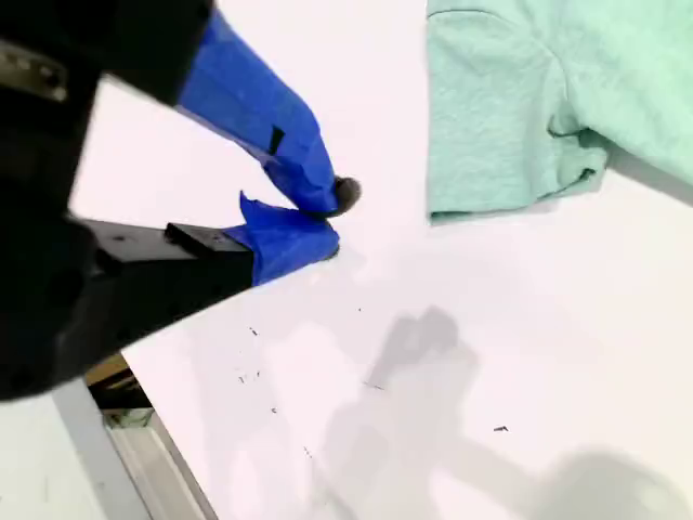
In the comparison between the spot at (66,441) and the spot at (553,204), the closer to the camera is the spot at (553,204).
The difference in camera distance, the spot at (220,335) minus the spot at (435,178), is 6.9 cm.
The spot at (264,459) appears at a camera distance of 20.2 cm.
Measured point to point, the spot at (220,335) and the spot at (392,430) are 11.6 cm apart.
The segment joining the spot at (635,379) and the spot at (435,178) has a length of 9.4 cm.
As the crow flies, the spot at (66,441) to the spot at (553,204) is 33.7 cm.
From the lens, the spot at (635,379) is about 11.8 cm away.
